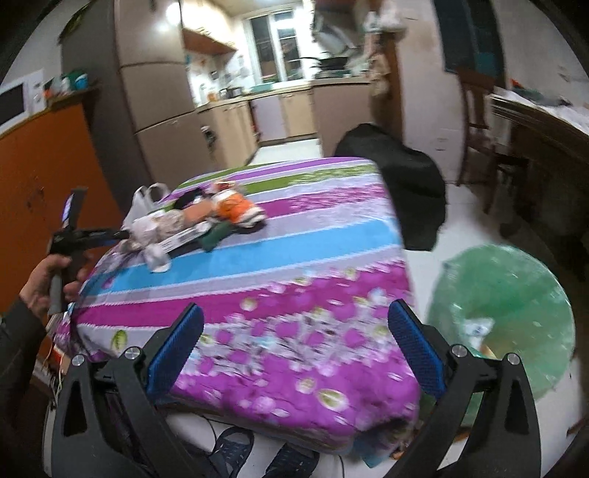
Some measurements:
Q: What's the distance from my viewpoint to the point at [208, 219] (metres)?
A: about 0.333 m
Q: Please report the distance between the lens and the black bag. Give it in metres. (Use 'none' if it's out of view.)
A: about 1.067 m
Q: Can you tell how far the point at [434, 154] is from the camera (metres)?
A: about 1.325 m
